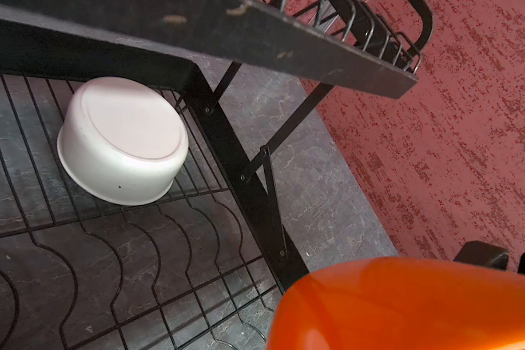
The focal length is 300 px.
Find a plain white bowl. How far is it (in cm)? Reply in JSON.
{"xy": [123, 134], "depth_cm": 25.1}
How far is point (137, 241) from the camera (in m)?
0.27
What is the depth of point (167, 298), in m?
0.27
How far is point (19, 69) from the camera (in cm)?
27.6
